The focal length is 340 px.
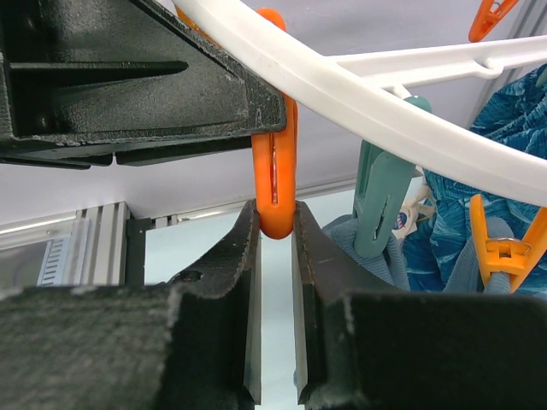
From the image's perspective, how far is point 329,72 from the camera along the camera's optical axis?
0.091 metres

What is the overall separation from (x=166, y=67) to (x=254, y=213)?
0.206ft

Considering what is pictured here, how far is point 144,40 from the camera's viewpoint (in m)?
0.100

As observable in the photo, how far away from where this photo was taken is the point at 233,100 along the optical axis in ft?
0.351

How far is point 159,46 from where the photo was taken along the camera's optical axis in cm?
10.2

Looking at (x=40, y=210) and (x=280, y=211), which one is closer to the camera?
(x=280, y=211)

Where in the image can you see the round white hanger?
(367, 94)

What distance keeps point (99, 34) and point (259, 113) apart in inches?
2.20

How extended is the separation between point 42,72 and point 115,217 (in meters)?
0.511

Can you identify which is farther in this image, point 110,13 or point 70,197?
point 70,197

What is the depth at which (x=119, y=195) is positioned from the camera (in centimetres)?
53.3

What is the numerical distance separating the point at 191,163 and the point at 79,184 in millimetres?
179

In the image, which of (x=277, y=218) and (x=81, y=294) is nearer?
(x=81, y=294)

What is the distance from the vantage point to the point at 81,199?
20.41 inches

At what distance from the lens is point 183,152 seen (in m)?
0.120

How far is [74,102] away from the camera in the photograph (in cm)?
10.3

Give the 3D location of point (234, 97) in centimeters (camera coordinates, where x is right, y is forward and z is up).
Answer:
(-1.9, 10.7, 3.6)

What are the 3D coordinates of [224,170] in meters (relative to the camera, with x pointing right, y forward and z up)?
(-0.112, 0.549, 0.059)
